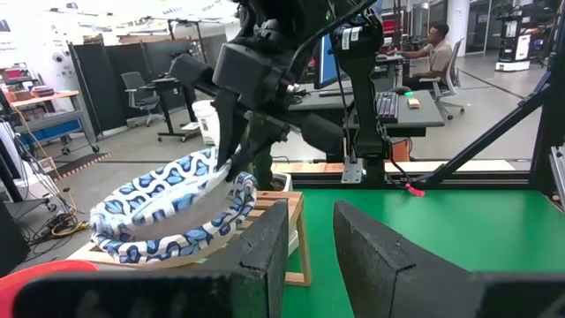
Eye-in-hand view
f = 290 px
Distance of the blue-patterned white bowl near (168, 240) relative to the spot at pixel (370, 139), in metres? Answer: The blue-patterned white bowl near (168, 240) lies at a distance from the spot at pixel (370, 139) of about 0.515 metres.
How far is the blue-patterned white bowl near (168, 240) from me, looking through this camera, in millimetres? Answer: The blue-patterned white bowl near (168, 240) lies at roughly 256 millimetres from the camera.
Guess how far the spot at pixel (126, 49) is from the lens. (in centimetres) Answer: The camera sees the spot at pixel (126, 49) at a depth of 523.1 centimetres.
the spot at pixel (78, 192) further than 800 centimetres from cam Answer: no
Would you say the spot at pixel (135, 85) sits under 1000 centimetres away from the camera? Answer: yes
